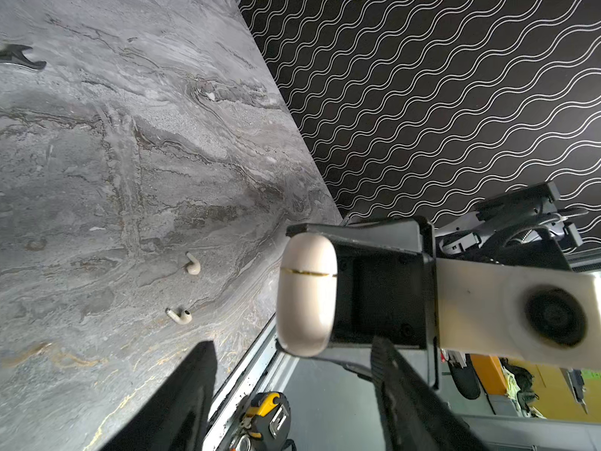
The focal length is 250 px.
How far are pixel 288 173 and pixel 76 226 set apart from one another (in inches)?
17.26

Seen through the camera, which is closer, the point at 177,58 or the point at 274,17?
the point at 177,58

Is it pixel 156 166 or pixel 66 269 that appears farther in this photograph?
pixel 156 166

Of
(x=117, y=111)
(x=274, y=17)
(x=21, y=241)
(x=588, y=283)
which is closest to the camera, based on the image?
(x=588, y=283)

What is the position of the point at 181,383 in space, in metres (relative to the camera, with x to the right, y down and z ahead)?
(-0.034, 0.042, 0.074)

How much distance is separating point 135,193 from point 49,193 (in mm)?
84

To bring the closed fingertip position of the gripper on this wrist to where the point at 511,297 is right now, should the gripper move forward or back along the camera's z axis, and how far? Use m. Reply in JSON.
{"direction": "forward", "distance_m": 0.021}

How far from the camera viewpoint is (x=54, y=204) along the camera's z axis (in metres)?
0.260

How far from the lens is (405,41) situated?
0.596 metres

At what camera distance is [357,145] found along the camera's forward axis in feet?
2.415

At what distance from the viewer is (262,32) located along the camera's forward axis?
74.8cm

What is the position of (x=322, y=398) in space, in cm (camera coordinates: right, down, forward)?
(4.0, 29.7, 48.5)

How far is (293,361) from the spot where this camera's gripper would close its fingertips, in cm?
40.0

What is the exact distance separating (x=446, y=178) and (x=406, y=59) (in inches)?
11.72

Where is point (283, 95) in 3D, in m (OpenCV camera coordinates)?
(-0.055, -0.394, 0.792)

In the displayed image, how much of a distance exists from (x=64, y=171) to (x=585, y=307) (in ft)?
1.377

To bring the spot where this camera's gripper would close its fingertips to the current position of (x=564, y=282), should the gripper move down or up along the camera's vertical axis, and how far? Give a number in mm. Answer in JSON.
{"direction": "up", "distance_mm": 25}

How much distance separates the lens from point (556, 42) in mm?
488

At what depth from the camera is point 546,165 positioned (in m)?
0.565

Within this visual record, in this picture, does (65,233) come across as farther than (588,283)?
Yes

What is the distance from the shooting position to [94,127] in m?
0.310

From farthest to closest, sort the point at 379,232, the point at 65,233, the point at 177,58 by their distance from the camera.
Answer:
the point at 177,58 → the point at 65,233 → the point at 379,232

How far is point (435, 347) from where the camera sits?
0.152 meters

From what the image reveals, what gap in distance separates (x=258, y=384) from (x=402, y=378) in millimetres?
381

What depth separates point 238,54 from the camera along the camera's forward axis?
0.618 m

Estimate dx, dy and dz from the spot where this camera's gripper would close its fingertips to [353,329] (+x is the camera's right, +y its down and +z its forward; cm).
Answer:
(3.9, 2.1, 8.2)

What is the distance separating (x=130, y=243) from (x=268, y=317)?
241 mm
